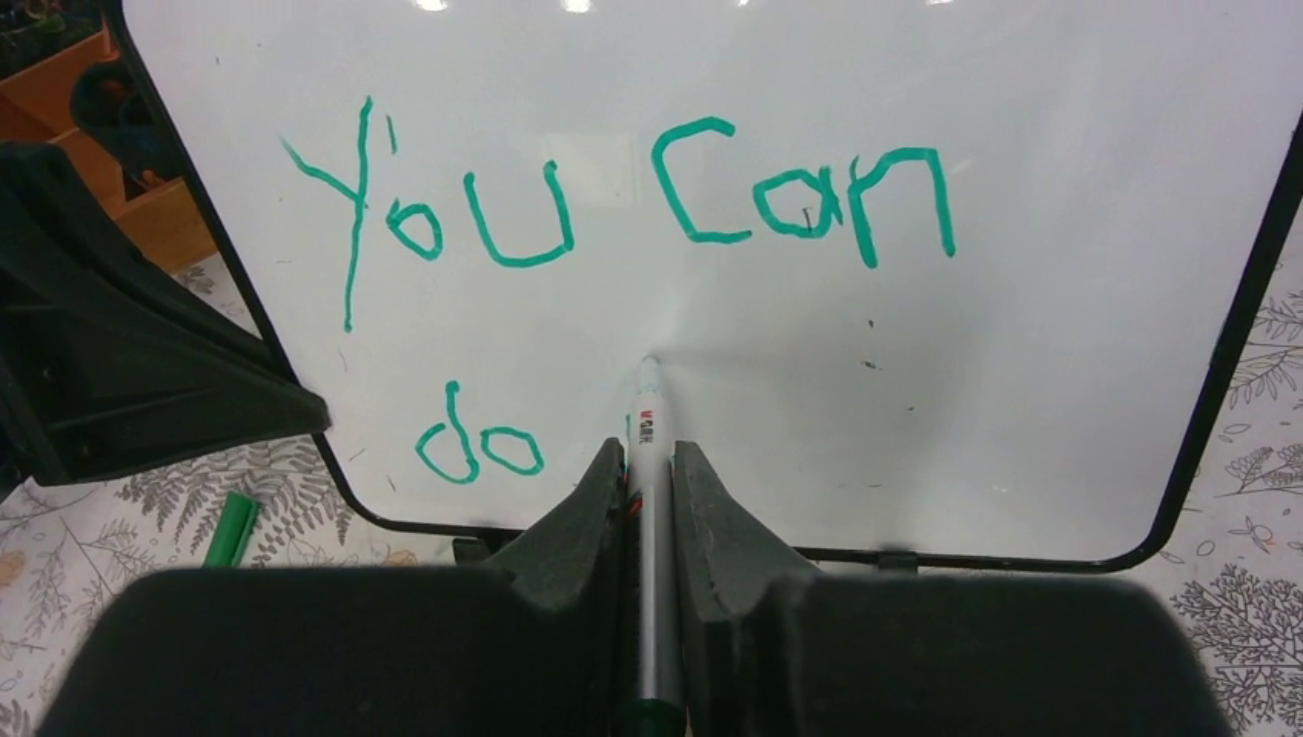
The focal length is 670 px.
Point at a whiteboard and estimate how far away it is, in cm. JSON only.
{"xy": [893, 206], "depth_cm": 16.9}
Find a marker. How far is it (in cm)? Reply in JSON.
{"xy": [653, 697], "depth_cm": 8.1}
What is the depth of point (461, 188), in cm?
19.1
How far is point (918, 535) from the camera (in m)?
0.23
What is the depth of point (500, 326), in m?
0.21
